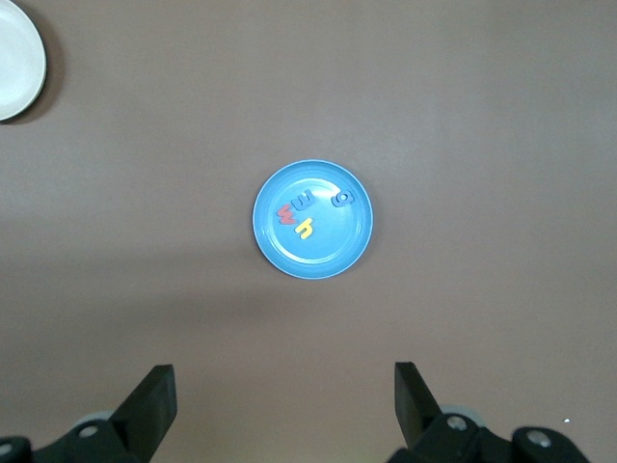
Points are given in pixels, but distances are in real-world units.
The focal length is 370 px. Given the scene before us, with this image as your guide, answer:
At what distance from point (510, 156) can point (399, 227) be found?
22.3 cm

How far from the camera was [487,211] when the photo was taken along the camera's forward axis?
0.640 meters

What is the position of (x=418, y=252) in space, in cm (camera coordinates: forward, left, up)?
(64.6, -18.7, -3.3)

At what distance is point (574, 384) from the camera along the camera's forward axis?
2.216 feet

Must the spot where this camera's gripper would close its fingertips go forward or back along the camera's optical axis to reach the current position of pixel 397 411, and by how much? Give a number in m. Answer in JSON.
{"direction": "back", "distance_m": 0.020}

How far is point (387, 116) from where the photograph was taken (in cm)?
62.1

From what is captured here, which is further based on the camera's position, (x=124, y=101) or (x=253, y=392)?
(x=253, y=392)

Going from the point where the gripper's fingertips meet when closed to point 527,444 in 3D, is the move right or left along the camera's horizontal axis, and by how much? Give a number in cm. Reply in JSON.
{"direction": "right", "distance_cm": 6.6}

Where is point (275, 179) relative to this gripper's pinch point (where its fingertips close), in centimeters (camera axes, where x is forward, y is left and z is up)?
(44.7, 4.7, 14.6)

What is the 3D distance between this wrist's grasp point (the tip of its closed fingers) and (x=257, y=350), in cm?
52.5

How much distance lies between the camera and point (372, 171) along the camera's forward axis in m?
0.630

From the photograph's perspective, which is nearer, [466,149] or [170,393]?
[170,393]

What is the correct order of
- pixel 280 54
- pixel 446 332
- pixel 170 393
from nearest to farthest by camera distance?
pixel 170 393 → pixel 280 54 → pixel 446 332

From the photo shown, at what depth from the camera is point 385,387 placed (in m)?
0.671

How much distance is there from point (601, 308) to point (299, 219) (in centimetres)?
56.2

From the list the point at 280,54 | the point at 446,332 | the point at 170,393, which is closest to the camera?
the point at 170,393

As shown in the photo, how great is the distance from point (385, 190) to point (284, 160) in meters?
0.177

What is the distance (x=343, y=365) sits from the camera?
26.19 inches

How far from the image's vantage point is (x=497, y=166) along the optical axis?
0.632 meters

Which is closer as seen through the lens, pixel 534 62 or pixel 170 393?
pixel 170 393

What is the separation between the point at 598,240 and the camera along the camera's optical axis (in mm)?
648

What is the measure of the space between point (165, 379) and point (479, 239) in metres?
0.616

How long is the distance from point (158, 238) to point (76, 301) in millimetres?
185

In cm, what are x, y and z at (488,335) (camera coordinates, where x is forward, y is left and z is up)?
(66.3, -31.8, -18.3)

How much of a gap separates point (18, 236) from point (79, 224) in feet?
0.354

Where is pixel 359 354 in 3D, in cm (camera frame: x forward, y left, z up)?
(66.4, -8.6, -21.6)

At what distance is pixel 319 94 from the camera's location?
616 millimetres
